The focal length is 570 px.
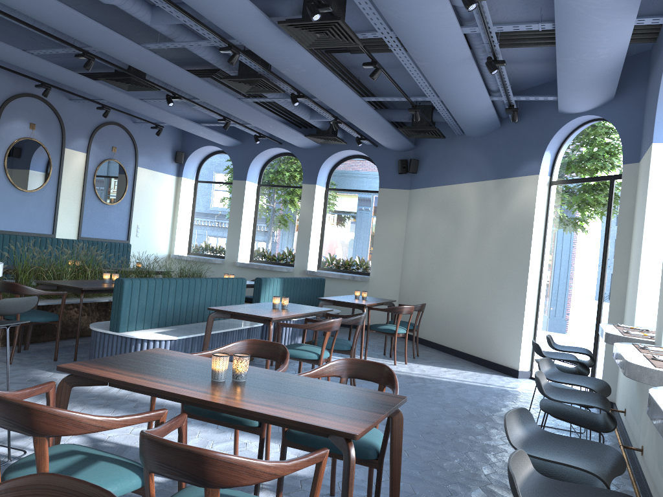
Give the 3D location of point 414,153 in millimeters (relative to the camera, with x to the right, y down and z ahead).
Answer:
(1526, -1751, 10528)

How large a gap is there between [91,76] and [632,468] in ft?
29.4

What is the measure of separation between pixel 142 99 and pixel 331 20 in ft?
16.9

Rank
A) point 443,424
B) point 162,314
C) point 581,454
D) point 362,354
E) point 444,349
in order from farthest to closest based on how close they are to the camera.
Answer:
point 444,349, point 362,354, point 162,314, point 443,424, point 581,454

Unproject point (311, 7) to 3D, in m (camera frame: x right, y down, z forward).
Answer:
(-0.17, -1.96, 4.68)

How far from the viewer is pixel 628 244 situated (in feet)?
20.2

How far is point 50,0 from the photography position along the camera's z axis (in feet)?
17.5

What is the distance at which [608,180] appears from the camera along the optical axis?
6.74 meters

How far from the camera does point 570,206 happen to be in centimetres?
724

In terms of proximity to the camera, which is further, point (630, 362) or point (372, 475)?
point (372, 475)

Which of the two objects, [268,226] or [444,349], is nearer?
[444,349]

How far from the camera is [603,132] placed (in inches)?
271

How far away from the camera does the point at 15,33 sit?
7773 millimetres

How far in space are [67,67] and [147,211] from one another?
336 centimetres

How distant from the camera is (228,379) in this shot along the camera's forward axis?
8.69 ft

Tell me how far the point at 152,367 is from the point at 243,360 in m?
0.47

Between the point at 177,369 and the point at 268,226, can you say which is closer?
the point at 177,369

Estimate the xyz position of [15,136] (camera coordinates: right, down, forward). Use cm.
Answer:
(-486, -172, 882)

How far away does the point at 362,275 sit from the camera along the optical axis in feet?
37.0

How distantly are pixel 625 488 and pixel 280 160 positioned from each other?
375 inches

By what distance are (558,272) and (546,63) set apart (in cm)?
257

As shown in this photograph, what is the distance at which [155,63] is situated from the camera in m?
6.83

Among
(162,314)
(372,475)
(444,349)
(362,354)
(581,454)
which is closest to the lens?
(581,454)
